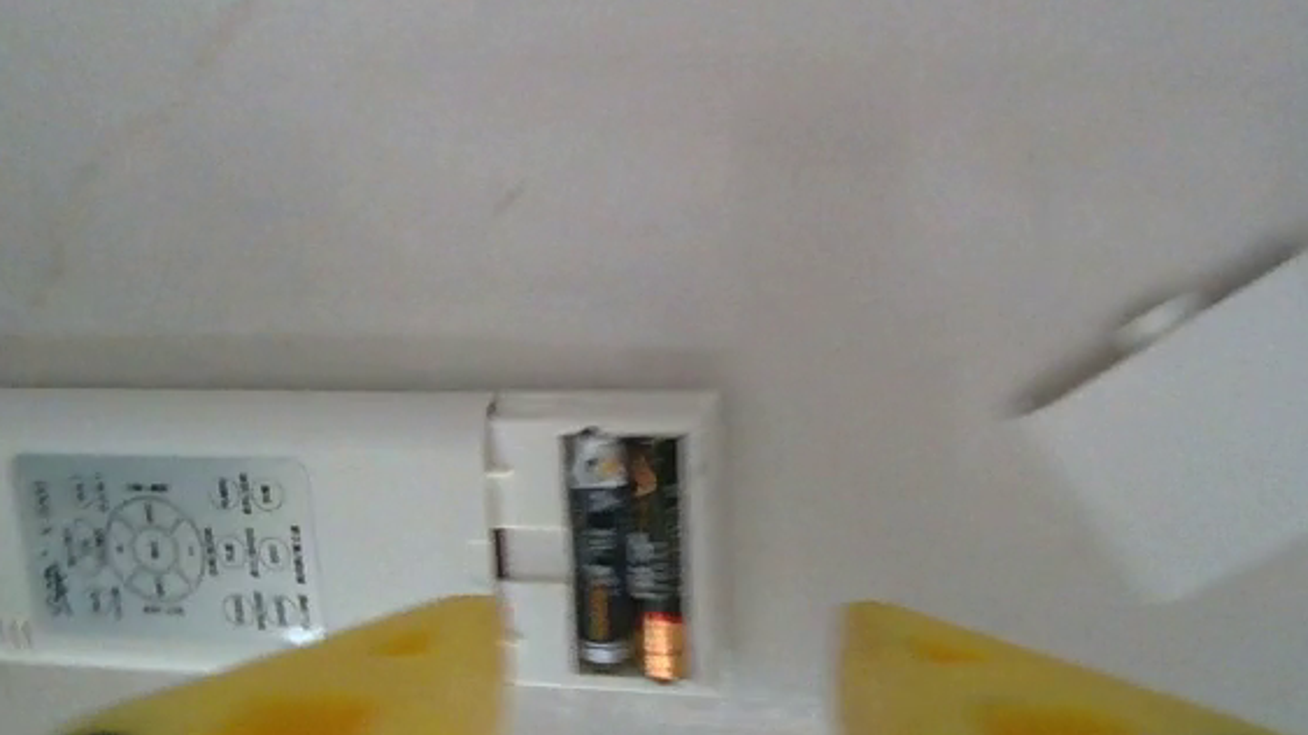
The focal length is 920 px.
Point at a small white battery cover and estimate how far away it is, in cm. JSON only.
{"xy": [1223, 419], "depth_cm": 15.0}
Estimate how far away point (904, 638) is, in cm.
8.0
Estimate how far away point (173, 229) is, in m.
0.177
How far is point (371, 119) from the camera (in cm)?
16.7
